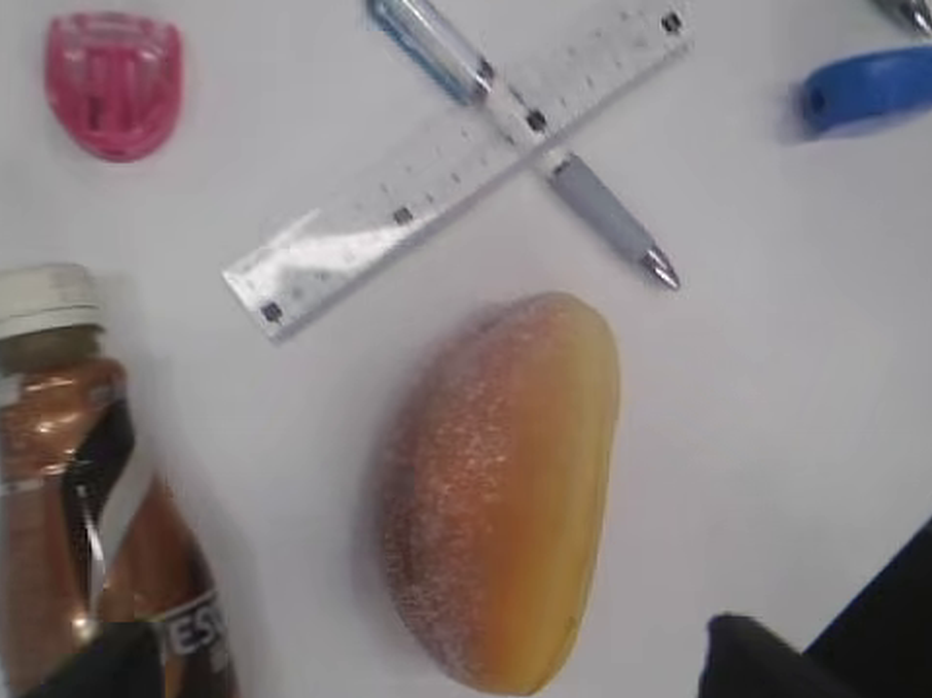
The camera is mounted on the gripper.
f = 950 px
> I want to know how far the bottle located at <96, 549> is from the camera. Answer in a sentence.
It's roughly 9.5in from the lens.
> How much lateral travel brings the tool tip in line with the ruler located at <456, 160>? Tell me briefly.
Just about 0.4in to the right.
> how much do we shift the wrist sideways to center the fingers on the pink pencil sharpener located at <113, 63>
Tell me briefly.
About 3.5in to the left, I think.
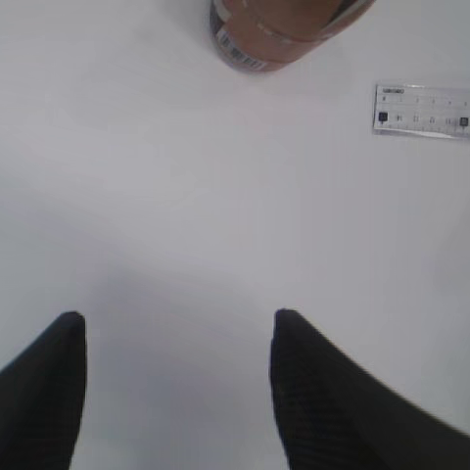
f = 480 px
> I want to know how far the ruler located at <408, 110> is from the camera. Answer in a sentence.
It's roughly 11.3in from the lens.
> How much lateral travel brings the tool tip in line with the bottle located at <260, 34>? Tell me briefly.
Just about 1.4in to the right.
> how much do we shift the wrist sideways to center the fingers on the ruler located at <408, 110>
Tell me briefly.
About 5.4in to the right, I think.
